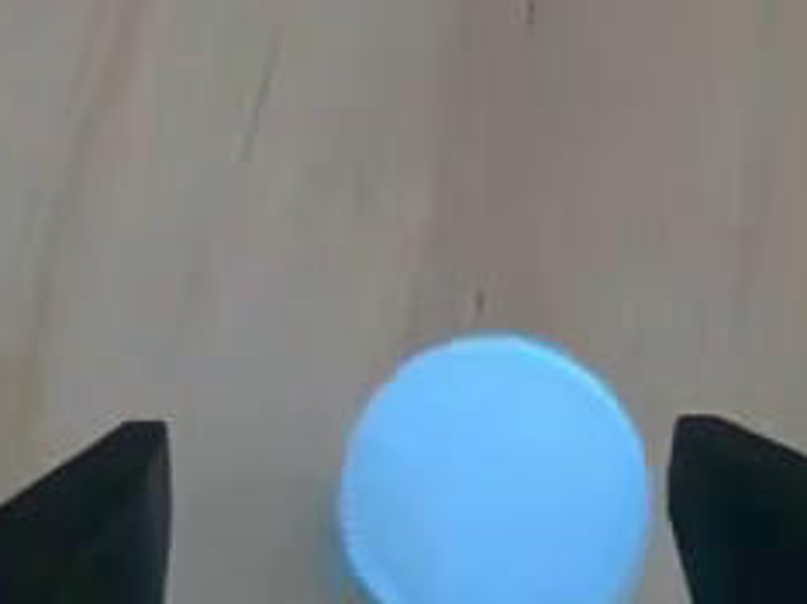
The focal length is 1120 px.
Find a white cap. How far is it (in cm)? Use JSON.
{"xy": [491, 512], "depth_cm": 9.4}
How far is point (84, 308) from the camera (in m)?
0.160
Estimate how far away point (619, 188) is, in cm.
16.8
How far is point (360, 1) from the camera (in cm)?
17.4
